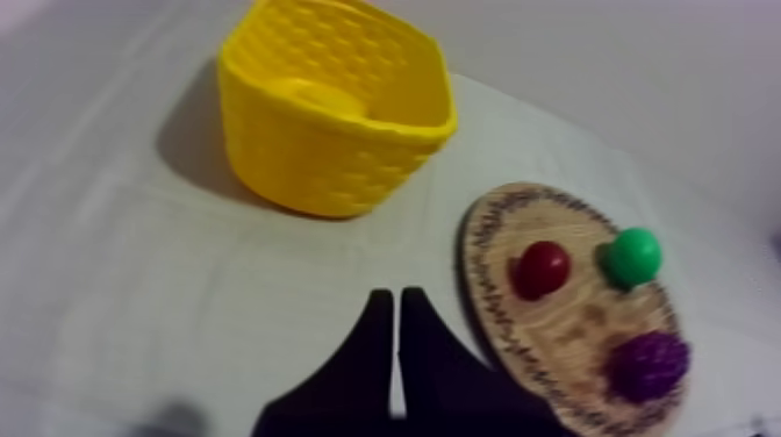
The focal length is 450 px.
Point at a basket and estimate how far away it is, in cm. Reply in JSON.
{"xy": [315, 169], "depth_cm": 33.2}
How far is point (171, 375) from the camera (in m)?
0.241
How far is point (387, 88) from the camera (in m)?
0.491
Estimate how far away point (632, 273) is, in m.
0.460
